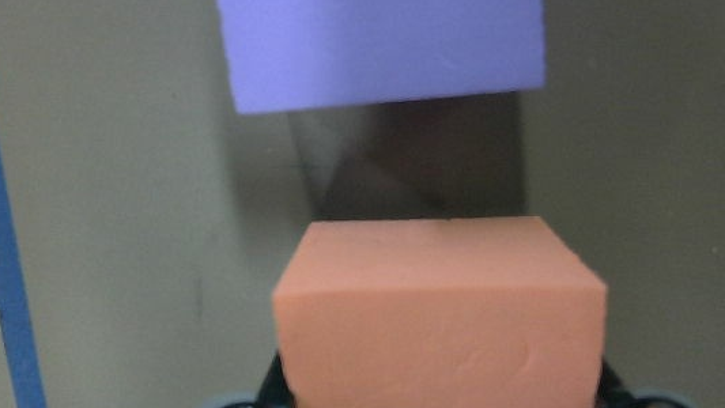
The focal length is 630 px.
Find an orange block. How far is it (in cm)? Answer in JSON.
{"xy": [441, 340], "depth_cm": 11.8}
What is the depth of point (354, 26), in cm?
11.8
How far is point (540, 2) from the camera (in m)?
0.12
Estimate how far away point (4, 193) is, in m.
0.19
